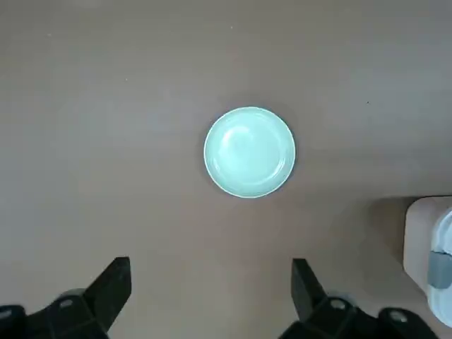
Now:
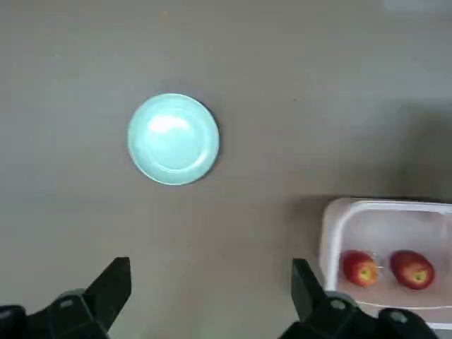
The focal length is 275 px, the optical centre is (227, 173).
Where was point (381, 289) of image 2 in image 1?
out of view
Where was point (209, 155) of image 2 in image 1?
[285, 166]
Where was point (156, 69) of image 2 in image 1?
[227, 84]
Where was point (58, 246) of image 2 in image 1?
[136, 265]
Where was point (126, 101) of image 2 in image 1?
[198, 117]
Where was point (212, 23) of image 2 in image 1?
[281, 33]
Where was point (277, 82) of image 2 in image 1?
[351, 87]
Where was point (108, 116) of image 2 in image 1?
[181, 133]
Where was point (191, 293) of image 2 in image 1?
[271, 304]
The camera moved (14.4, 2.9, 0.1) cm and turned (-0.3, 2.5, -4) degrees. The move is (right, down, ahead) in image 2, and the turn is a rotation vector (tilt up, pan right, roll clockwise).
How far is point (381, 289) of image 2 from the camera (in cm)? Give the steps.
In image 1: out of view, so can't triangulate
Depth by eye ≈ 60.8 cm
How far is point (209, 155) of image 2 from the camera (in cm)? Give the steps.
In image 1: (285, 166)
Lens distortion: small
With the camera's turn undone = (285, 166) rotated by (0.3, -2.5, 4) degrees = (273, 168)
Parallax in x = 273 - 209 = 64 px
Pixels from centre = 273 - 227 = 46 px
Depth = (focal length · move right - pixels from centre · move ahead) / parallax = (275 · 14.4 - 46 · 0.1) / 64 = (3960 - 4.6) / 64 = 3955.4 / 64 = 61.8 cm
